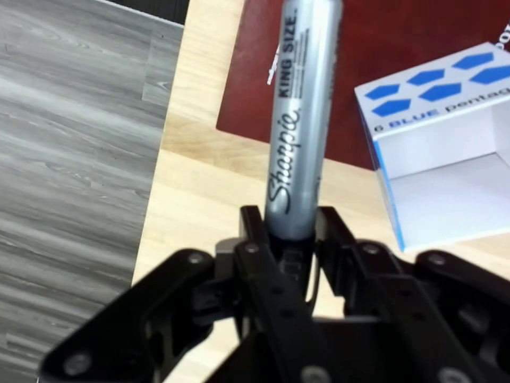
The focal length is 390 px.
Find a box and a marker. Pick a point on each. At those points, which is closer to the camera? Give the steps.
Box: pixel (455, 90), depth ~ 22.6 cm
Marker: pixel (299, 117), depth ~ 13.8 cm
Compare the depths: 13.8 < 22.6
Closer to the camera: marker
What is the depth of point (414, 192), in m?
0.32
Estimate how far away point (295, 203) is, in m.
0.15
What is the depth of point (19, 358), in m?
2.44
